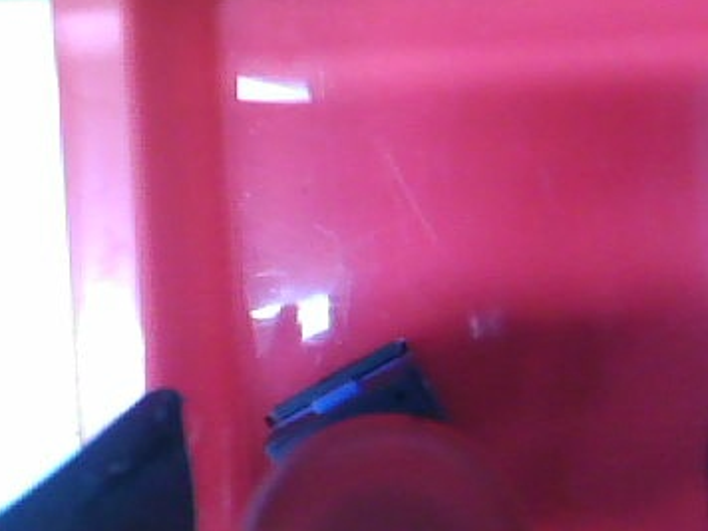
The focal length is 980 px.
Relative to the camera, pixel <430, 448> sits at a depth of five inches.
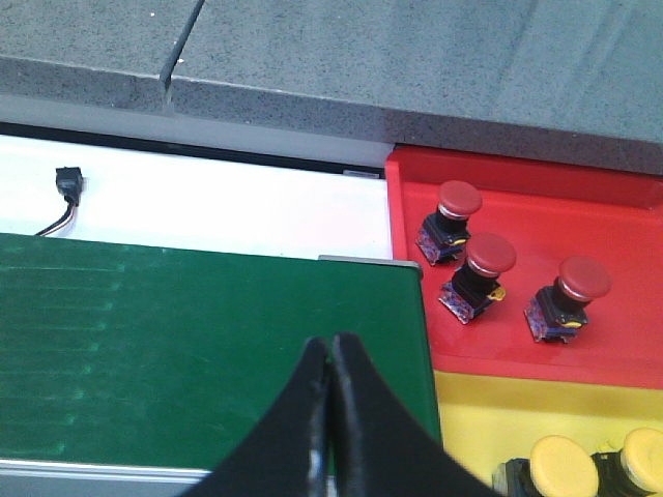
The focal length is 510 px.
Relative to the camera, pixel <407, 444> sits at a depth of three inches.
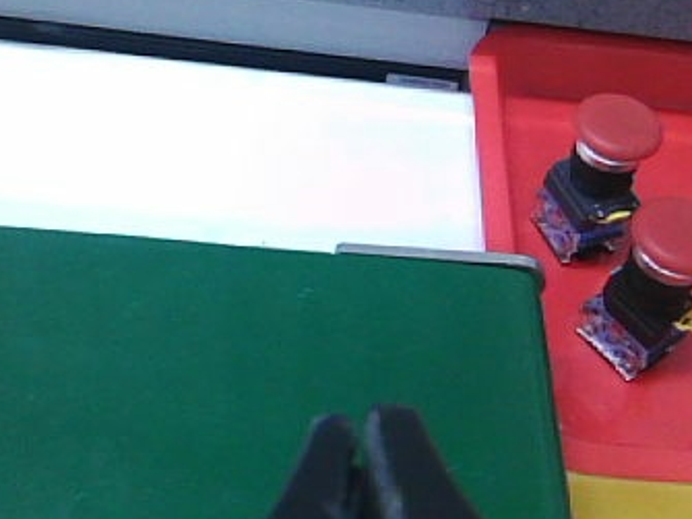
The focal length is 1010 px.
Relative to the camera, pixel <455, 234> sits at a depth of nineteen inches.
